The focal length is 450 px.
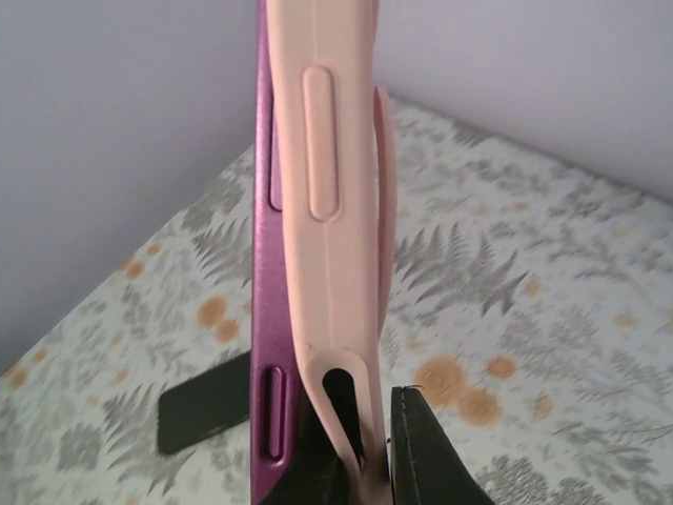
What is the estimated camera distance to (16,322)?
0.69 m

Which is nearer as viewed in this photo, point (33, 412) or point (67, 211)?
point (33, 412)

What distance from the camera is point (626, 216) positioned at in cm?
40.3

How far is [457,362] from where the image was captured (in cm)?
39.5

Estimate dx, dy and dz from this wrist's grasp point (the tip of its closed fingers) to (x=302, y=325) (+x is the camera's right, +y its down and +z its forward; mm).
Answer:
(-13, -25, -33)

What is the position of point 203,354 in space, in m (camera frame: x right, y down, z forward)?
(-0.149, 0.115, 0.519)

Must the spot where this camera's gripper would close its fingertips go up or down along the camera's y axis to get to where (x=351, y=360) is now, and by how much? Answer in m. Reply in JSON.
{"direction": "up", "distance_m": 0.020}

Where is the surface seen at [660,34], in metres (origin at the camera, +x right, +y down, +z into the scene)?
(0.227, -0.153, 0.299)

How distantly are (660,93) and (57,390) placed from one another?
714 mm

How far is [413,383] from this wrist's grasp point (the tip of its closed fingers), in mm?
324

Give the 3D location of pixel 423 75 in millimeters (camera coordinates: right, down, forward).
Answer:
(110, -223, 562)

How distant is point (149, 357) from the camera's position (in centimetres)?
55.0

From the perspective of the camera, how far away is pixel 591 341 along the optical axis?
0.36m

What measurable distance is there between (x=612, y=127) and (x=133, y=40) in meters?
0.58

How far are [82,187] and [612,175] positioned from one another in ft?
2.19

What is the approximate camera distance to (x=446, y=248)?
18.29 inches

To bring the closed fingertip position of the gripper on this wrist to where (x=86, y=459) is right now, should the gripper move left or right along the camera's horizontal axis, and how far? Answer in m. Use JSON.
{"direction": "left", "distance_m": 0.280}

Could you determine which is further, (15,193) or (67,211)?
(67,211)

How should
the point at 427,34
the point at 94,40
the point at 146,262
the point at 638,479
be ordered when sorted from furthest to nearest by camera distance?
1. the point at 146,262
2. the point at 94,40
3. the point at 427,34
4. the point at 638,479

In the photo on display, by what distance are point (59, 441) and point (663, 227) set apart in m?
0.67

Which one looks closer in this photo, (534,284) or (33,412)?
(534,284)

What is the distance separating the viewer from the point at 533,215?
17.46 inches

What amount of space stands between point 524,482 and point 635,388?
0.365 ft

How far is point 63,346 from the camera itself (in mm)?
625

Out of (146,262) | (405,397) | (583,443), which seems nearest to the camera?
(405,397)

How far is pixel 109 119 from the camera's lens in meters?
0.63

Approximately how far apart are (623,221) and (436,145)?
230mm
